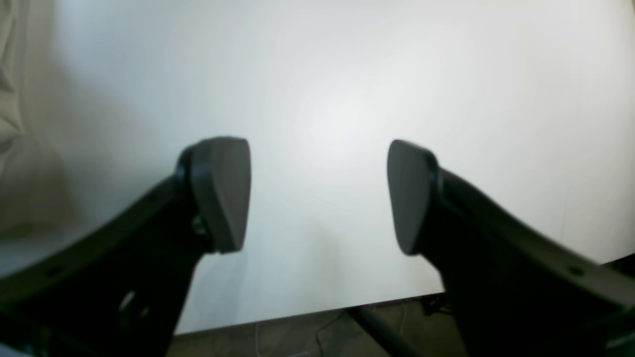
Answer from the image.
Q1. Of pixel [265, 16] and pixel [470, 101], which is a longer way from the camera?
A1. pixel [470, 101]

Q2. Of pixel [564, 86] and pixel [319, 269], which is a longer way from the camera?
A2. pixel [564, 86]

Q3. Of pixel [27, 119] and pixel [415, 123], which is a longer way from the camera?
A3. pixel [415, 123]

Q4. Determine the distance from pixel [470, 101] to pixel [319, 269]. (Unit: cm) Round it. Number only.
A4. 25

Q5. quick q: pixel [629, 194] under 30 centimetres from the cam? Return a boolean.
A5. false

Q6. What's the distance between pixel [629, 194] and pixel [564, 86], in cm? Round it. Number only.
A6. 31

